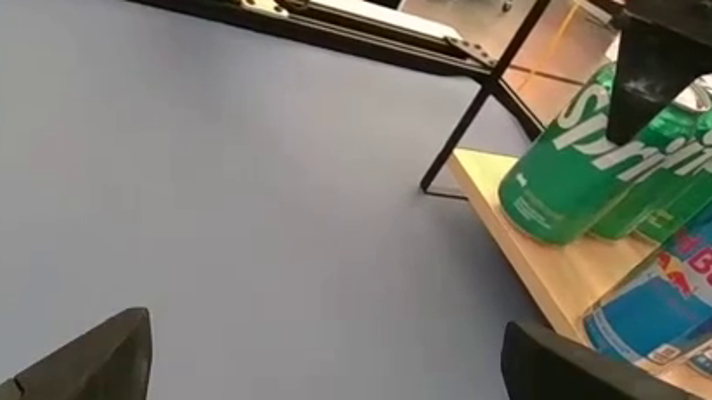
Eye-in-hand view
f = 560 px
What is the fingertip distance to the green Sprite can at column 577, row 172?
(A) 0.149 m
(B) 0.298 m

B

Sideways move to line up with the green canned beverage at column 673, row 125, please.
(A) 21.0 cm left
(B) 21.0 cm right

B

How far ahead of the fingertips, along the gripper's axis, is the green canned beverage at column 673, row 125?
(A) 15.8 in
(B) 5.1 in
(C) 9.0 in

C

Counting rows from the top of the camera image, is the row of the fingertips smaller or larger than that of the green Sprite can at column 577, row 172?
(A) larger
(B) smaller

A

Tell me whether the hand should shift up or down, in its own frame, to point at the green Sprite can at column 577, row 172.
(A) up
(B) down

B

